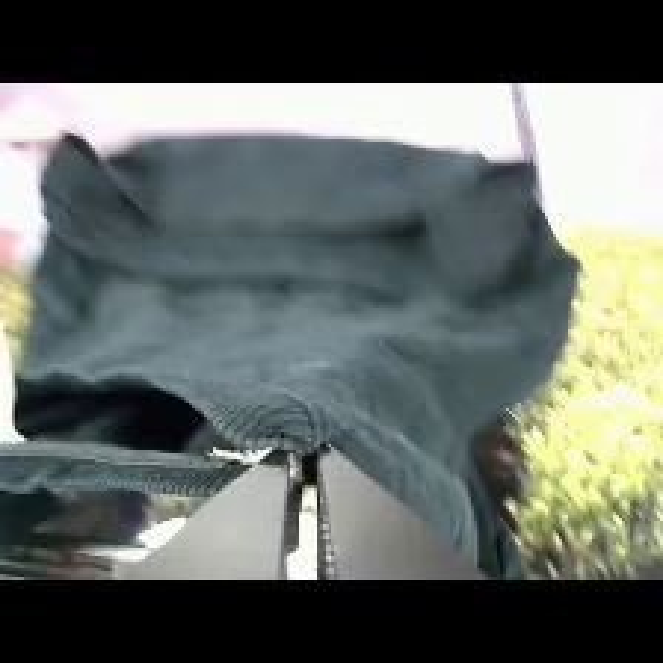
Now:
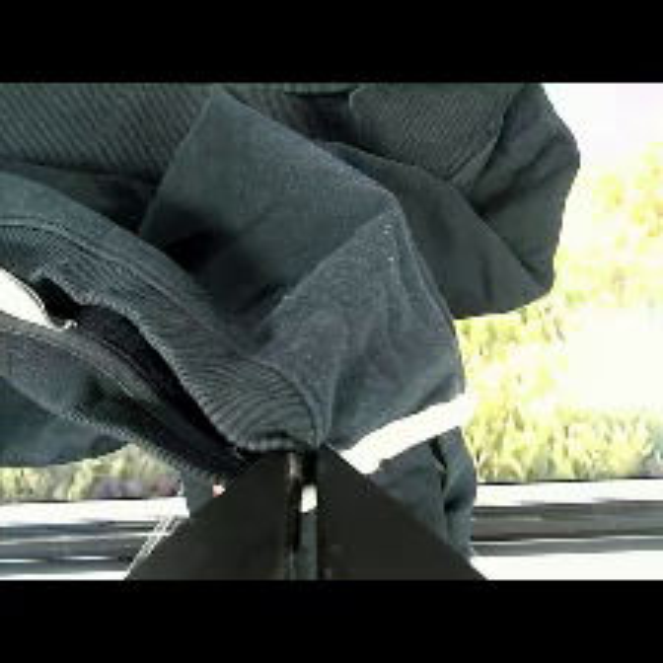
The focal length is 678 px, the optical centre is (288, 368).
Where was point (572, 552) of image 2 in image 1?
out of view
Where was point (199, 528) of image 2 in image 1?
on the gripper
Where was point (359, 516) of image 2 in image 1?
on the gripper
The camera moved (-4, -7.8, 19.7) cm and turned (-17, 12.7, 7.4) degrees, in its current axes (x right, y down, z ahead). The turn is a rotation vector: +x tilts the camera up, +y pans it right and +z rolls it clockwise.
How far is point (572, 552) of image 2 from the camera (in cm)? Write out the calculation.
Same point in image 1: out of view, so can't triangulate
Depth by eye ~ 41.3 cm
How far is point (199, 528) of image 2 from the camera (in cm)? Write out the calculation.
Same point in image 1: it moves with the camera, so can't triangulate
Depth by eye ~ 14.3 cm
